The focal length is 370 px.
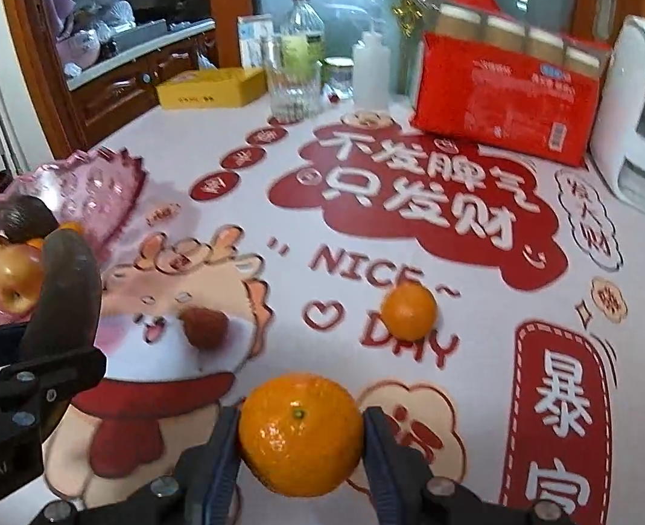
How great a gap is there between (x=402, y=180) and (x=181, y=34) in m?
1.686

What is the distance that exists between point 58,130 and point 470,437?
139.3cm

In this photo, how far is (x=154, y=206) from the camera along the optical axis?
14.76 inches

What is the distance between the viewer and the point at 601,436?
0.191m

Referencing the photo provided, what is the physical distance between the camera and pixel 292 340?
0.253m

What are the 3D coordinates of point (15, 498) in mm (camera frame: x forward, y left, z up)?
(149, 216, -155)

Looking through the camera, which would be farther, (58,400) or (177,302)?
(177,302)

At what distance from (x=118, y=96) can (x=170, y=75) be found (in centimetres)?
34.7

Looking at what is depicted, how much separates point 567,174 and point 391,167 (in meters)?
0.289

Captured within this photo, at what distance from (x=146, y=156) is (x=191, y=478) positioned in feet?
1.631

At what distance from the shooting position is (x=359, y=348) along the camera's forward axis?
0.814 feet

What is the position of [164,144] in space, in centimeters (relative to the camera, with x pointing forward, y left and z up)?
(49.6, 22.9, 18.3)

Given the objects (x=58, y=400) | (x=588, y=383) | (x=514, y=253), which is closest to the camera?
(x=58, y=400)

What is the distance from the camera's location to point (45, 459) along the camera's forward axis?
17.5 cm

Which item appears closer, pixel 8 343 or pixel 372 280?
pixel 8 343

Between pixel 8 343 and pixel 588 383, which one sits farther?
pixel 588 383

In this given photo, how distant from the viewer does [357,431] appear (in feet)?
0.330

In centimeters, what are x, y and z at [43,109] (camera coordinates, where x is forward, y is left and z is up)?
(91.0, 91.8, 56.8)

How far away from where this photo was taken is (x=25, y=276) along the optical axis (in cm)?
22.6

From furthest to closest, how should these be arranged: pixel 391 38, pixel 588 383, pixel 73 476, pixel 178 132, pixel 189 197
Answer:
pixel 391 38
pixel 178 132
pixel 189 197
pixel 588 383
pixel 73 476

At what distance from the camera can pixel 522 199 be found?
393 millimetres

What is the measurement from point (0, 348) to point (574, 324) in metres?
0.391

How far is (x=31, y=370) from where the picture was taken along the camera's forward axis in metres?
0.097
